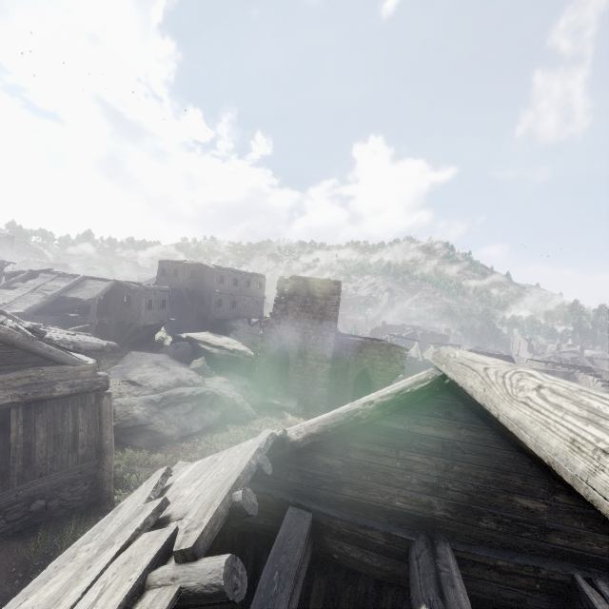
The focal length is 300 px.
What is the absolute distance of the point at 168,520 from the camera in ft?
11.5

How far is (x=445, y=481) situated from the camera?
4.73 m

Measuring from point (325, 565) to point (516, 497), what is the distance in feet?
10.5

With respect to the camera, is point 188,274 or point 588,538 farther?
point 188,274

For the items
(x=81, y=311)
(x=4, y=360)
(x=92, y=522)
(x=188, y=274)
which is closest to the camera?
(x=4, y=360)

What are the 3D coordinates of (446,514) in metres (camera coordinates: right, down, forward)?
(2.19, 3.24, 4.70)

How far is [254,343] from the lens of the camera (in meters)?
29.8

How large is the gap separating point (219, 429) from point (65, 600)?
15.2 m

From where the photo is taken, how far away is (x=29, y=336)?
7.49 m

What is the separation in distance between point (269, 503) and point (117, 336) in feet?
82.7

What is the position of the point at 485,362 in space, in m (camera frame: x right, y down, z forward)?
(1.67, 0.53, 2.80)

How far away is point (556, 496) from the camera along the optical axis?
444cm

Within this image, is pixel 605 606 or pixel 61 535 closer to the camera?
pixel 605 606

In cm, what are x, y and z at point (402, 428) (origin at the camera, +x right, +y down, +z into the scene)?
(157, 200, 490)

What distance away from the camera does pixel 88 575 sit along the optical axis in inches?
108

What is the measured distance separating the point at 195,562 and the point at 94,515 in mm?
8853

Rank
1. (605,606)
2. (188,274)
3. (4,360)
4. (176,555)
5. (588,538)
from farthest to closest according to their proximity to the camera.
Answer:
1. (188,274)
2. (4,360)
3. (588,538)
4. (605,606)
5. (176,555)

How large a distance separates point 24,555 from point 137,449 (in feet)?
18.3

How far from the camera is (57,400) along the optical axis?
8164 mm

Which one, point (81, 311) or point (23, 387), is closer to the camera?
point (23, 387)

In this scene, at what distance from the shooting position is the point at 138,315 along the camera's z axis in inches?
966

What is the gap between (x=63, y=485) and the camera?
27.3 ft

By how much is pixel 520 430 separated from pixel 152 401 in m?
16.8
